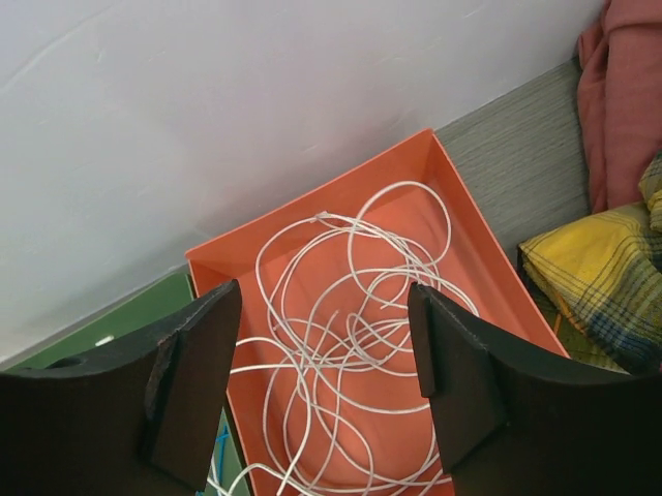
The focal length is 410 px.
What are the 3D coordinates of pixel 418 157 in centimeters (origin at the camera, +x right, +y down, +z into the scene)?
(5.7, -6.0, 27.1)

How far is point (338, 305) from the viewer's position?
0.30m

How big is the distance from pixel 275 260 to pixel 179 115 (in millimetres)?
140

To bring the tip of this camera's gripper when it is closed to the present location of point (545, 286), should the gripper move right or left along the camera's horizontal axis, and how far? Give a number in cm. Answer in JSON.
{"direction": "right", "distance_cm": 12.2}

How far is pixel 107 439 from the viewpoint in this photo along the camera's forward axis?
0.207 ft

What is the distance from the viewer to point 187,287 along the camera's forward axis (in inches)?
11.17

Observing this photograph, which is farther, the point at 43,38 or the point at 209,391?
the point at 43,38

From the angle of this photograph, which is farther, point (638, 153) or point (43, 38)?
point (638, 153)

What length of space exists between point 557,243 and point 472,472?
0.568 ft

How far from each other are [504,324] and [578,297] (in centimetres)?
6.2

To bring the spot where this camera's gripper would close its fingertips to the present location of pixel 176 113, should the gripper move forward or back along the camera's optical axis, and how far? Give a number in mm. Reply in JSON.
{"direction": "forward", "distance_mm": 60}

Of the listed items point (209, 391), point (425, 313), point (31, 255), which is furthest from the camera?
point (31, 255)

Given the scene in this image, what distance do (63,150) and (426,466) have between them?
0.27 m

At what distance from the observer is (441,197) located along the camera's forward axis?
298 millimetres

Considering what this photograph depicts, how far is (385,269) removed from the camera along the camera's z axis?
0.29 meters

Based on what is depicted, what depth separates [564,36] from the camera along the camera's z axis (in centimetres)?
28.4

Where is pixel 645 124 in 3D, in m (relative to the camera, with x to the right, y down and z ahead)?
(0.182, -0.071, 0.232)

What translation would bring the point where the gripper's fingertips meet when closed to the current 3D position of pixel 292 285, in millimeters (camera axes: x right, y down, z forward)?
(-28, 11, 163)

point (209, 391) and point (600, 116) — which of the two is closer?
point (209, 391)

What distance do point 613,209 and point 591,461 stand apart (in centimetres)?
21.3

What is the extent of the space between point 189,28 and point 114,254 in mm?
184

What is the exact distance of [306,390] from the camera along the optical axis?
0.813 feet

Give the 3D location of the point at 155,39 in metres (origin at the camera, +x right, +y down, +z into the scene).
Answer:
(-0.076, -0.089, 0.172)

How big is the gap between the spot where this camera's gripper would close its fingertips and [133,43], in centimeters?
13.4

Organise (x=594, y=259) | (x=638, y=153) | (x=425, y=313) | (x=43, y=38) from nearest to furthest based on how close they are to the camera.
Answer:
(x=425, y=313) < (x=43, y=38) < (x=594, y=259) < (x=638, y=153)

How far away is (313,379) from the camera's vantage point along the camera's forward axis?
0.29m

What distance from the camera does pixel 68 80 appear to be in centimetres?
17.2
